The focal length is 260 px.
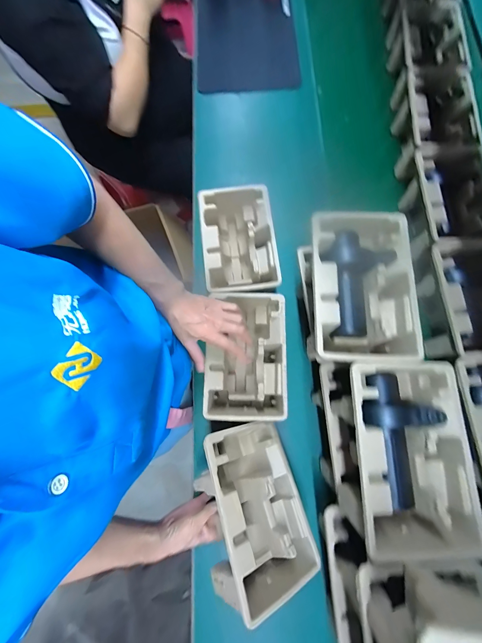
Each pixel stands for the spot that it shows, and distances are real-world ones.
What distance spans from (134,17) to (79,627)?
1569mm

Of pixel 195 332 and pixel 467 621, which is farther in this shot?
pixel 195 332

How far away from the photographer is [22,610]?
169 mm

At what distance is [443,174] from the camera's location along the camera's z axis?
0.551 meters

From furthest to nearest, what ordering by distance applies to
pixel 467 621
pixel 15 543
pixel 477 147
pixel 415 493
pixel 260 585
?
pixel 477 147
pixel 260 585
pixel 415 493
pixel 467 621
pixel 15 543

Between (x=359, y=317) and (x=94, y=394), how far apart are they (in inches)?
14.95

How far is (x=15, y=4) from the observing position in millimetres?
515

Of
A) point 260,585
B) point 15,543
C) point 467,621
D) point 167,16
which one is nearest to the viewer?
point 15,543

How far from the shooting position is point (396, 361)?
0.345 metres

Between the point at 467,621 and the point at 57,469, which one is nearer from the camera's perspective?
the point at 57,469

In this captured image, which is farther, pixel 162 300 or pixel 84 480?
pixel 162 300

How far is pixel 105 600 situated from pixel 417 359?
3.876ft

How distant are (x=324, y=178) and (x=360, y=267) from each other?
509mm

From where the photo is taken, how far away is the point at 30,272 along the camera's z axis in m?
0.148

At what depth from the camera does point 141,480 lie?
116.5cm

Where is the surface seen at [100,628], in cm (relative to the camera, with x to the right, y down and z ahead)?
(-39.8, 86.8, 72.9)

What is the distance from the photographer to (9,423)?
0.447ft

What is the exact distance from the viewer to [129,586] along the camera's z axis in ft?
3.041

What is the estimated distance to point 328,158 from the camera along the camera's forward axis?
2.462ft

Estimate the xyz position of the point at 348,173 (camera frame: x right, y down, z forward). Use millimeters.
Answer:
(313, -433, 751)

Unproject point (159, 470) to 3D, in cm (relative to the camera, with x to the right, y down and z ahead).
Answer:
(-37.3, 68.0, 117.3)

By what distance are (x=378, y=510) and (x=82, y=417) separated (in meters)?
0.340

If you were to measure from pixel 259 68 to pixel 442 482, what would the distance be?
118.1 centimetres
